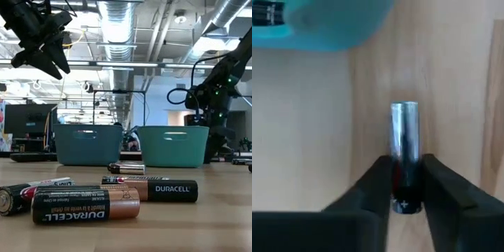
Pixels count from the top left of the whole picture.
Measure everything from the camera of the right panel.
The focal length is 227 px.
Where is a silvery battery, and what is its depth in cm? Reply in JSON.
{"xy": [404, 133], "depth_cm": 9.0}
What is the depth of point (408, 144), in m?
0.09
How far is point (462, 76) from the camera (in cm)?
8.9
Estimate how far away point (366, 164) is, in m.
0.09
